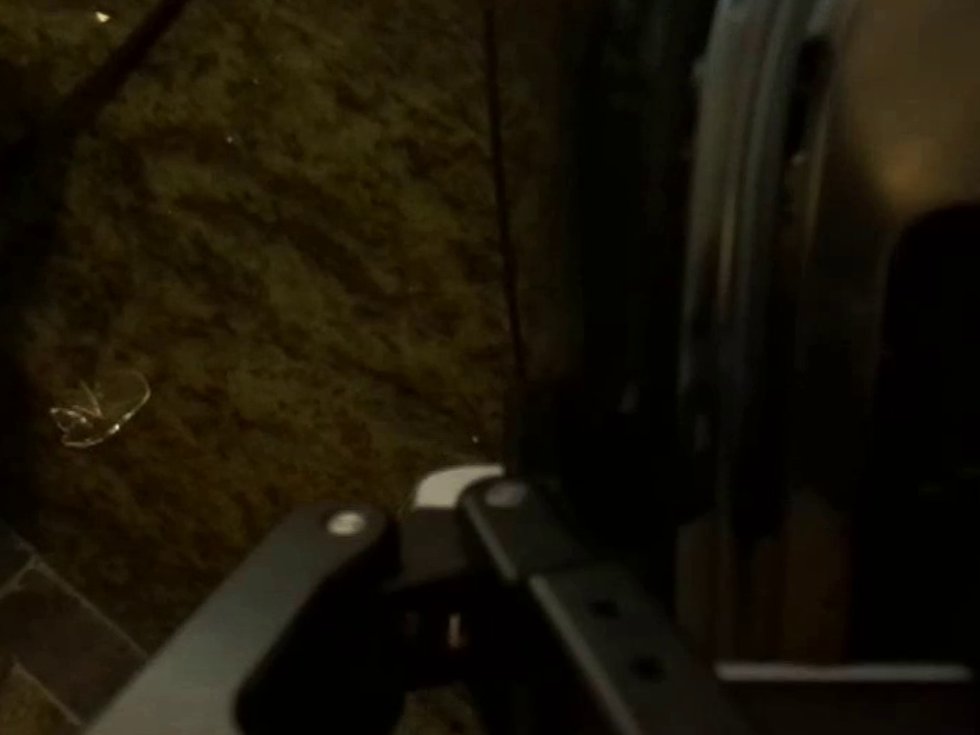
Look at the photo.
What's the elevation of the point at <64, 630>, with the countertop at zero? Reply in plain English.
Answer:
It's 20 millimetres up.
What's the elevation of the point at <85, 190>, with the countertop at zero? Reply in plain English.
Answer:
It's 0 millimetres up.
